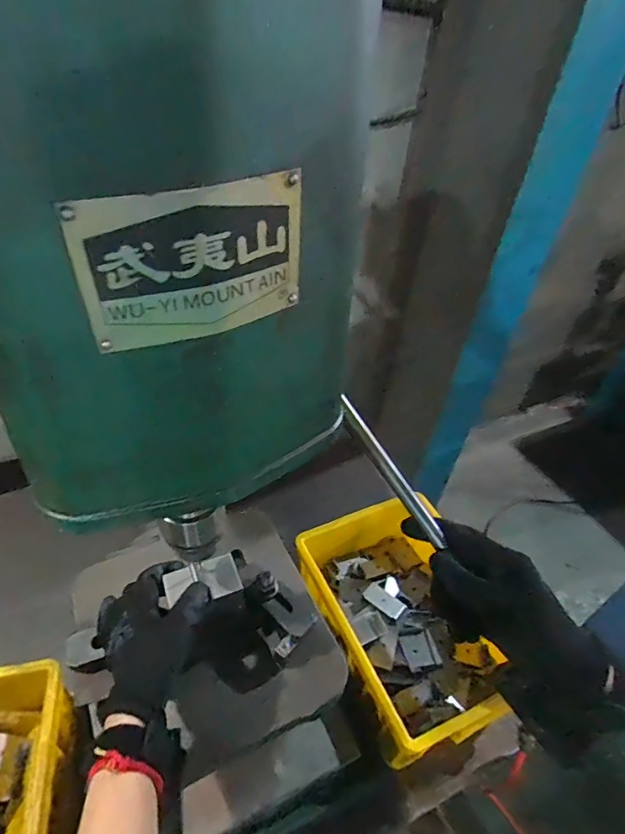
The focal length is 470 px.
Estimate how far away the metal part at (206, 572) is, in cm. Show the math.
Edge pixels: (160, 601), (240, 576)
Actual size ~ 8.1 cm
Apparent size = sqrt((240 - 160)**2 + (601 - 576)**2) = 84 px
Distance = focal length * actual size / apparent size = 470 * 8.1 / 84 = 45.3 cm
